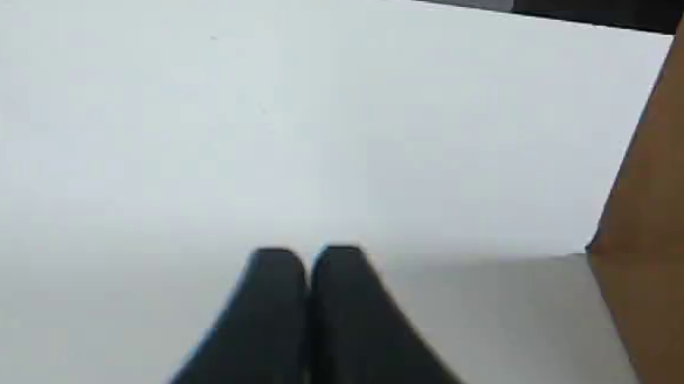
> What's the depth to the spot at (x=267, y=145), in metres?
0.506 m.
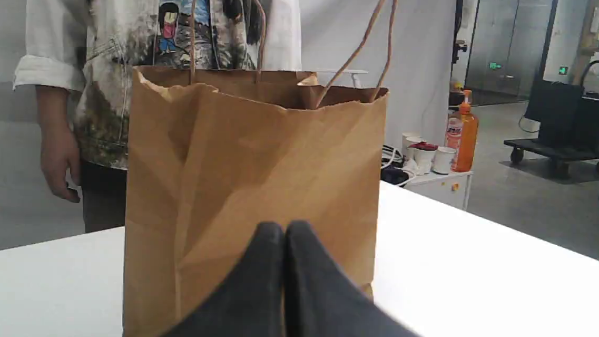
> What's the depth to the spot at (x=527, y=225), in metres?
3.054 m.
